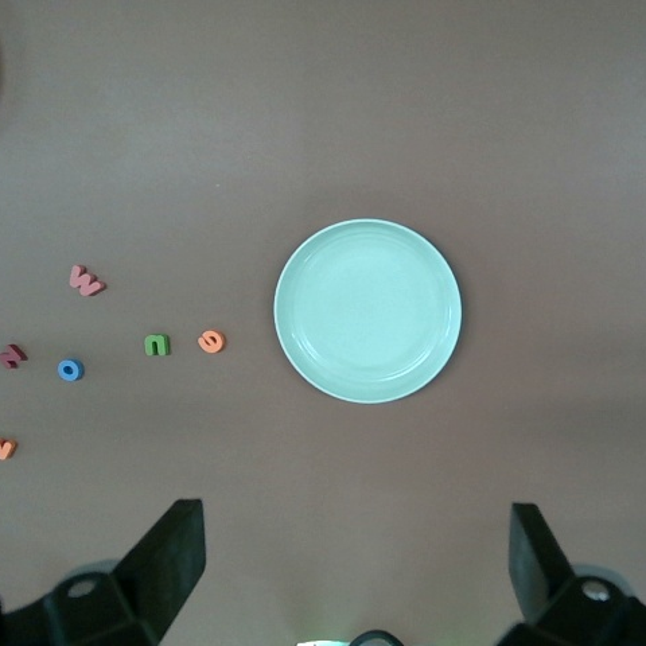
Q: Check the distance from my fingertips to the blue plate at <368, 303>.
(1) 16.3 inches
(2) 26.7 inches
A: (1)
